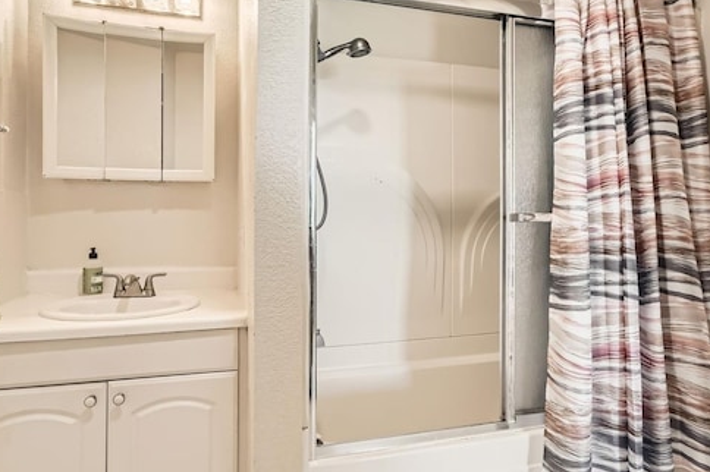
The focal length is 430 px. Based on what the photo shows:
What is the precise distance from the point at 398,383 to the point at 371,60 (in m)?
1.58

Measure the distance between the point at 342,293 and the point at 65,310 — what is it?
3.77 feet

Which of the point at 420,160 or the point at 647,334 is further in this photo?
the point at 420,160

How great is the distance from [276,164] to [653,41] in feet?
4.31

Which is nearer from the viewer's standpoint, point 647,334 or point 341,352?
point 647,334

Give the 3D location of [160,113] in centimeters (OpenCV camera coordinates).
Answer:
(-86, -54, 181)

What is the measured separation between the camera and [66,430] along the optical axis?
133 cm

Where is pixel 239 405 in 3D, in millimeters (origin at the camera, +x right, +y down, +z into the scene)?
(-403, 582, 1502)

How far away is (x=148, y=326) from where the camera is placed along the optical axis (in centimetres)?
136

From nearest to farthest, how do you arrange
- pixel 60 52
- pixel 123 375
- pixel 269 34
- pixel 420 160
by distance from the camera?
pixel 269 34, pixel 123 375, pixel 60 52, pixel 420 160

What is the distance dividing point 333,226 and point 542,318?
3.22 ft

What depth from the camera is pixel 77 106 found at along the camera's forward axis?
1.71m

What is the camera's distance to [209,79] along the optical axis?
184 centimetres

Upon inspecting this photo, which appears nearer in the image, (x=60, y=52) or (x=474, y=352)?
(x=60, y=52)

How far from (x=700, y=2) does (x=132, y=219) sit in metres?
2.37

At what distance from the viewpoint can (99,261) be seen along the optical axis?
71.8 inches

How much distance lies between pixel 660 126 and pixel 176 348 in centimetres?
174

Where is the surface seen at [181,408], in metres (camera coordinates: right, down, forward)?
(-0.59, 0.57, 1.44)

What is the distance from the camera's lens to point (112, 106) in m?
1.75

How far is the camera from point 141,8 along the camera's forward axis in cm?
177

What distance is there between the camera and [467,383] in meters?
2.11

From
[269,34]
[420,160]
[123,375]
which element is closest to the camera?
[269,34]

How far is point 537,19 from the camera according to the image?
1.43m
